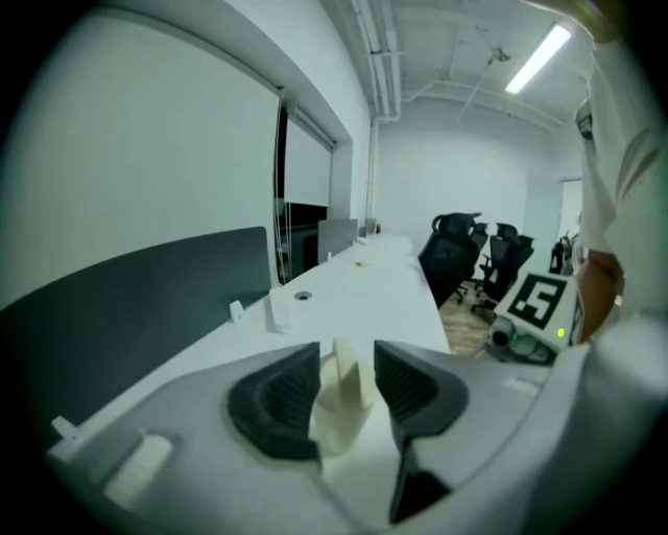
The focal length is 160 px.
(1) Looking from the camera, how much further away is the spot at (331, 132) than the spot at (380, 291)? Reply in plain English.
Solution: It's 0.46 metres farther away.
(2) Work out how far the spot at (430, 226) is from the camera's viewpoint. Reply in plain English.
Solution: The camera is 2.44 metres from the spot at (430, 226).
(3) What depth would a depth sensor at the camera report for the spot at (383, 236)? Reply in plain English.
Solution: Around 2.19 metres.
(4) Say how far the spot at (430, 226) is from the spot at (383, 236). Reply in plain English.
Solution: They're about 0.99 metres apart.
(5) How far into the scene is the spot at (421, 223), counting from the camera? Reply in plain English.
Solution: 2.48 metres.
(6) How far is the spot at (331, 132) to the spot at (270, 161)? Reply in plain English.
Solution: Estimated: 0.81 metres.
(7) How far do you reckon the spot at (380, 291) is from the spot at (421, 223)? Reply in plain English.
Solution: Looks like 2.36 metres.
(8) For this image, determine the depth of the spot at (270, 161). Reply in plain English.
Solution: About 0.65 metres from the camera.
